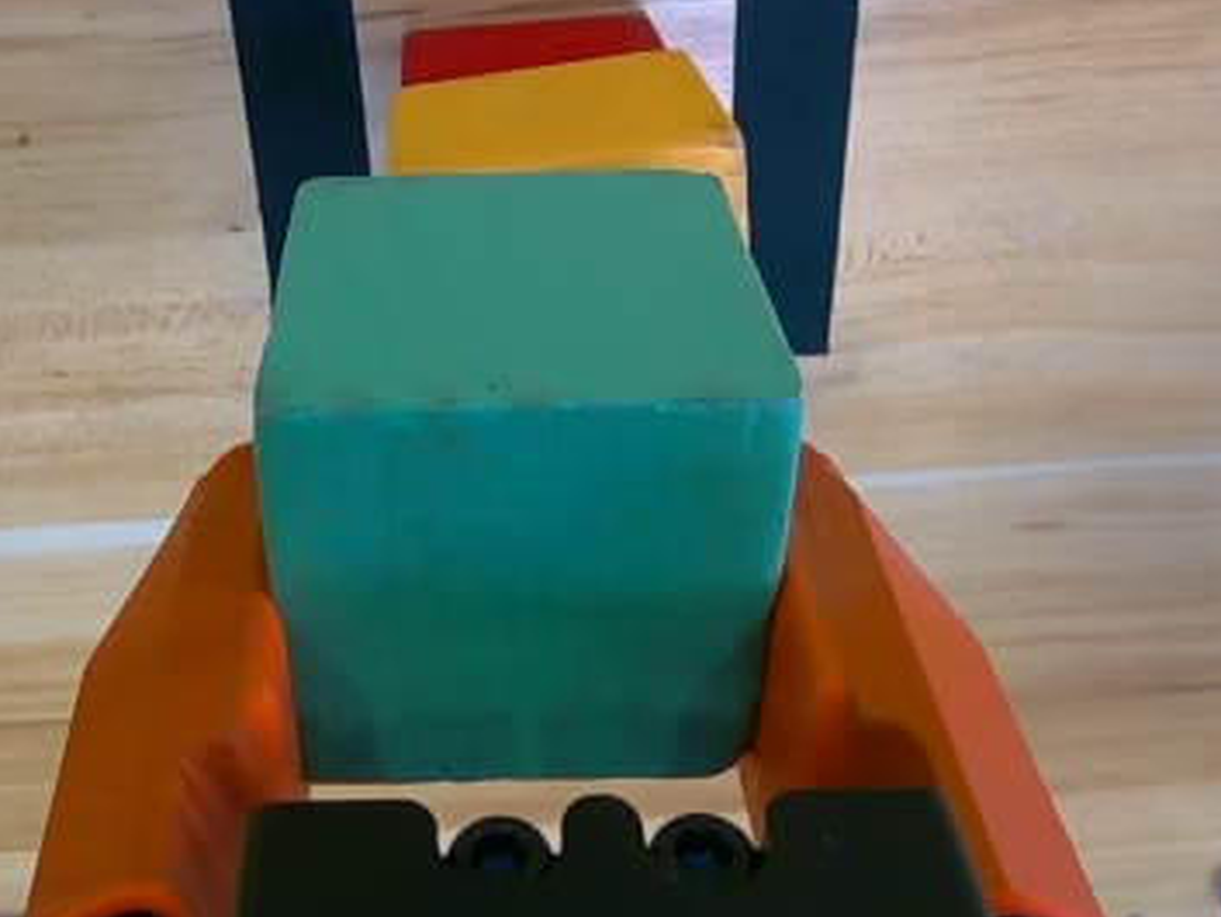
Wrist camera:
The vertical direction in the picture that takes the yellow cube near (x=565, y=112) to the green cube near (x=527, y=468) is down.
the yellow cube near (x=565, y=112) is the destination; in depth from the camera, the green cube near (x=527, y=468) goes farther
